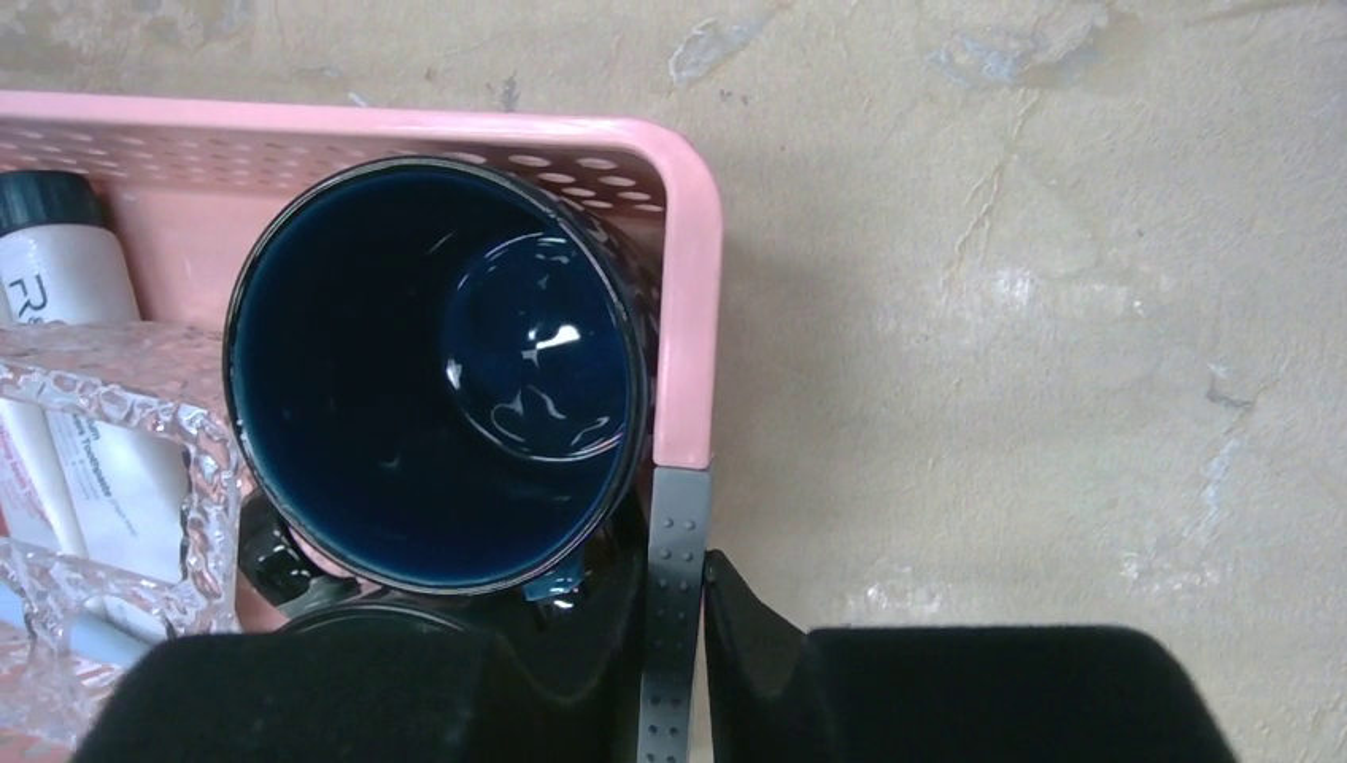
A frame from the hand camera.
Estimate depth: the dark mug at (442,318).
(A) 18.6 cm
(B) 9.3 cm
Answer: A
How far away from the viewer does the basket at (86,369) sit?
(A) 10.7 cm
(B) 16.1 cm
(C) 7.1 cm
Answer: B
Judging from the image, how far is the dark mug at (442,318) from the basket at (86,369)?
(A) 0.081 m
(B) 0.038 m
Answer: A
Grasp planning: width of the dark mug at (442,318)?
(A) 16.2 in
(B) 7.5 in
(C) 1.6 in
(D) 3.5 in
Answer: D
